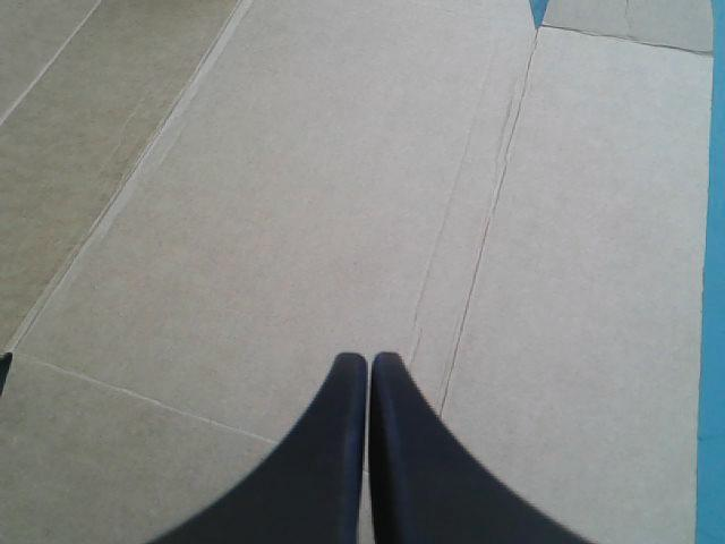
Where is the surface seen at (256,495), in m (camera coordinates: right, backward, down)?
(-0.013, -0.069, 0.030)

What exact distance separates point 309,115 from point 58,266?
15.0 centimetres

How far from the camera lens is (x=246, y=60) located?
337mm

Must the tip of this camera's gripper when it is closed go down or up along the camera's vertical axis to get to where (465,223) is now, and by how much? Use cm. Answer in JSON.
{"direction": "up", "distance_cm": 4.3}

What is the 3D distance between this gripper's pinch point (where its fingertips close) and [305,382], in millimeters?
122

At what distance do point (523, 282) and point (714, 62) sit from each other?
0.615 ft

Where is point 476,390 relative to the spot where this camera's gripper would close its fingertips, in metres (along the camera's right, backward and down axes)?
(0.047, -0.113, 0.029)

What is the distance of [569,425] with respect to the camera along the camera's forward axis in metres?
0.228

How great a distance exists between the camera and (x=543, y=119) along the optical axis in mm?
307

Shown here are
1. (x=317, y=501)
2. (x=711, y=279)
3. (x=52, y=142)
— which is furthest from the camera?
(x=52, y=142)

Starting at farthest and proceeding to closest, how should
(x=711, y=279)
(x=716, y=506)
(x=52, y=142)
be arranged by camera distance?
(x=52, y=142) > (x=711, y=279) > (x=716, y=506)

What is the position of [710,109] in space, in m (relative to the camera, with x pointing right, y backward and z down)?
(0.190, -0.307, -0.074)

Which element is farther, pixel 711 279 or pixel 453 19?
pixel 453 19

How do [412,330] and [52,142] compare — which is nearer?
[412,330]

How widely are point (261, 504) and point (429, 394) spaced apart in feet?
0.580

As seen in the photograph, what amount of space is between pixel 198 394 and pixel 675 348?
0.204m

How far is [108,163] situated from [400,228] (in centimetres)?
16.1

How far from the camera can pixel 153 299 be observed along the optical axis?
0.261 meters

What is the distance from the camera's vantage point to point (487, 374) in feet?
0.783

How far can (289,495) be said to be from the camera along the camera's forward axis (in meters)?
0.069

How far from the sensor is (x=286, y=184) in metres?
0.291

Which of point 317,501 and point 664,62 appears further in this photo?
point 664,62

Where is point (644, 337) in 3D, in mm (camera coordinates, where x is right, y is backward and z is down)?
(123, -245, 40)

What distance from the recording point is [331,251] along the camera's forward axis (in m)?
0.270

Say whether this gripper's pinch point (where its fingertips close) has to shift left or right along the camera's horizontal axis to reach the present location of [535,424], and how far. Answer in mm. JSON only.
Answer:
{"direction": "right", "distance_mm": 69}

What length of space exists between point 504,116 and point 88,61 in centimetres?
24.9

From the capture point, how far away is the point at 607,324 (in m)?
0.248
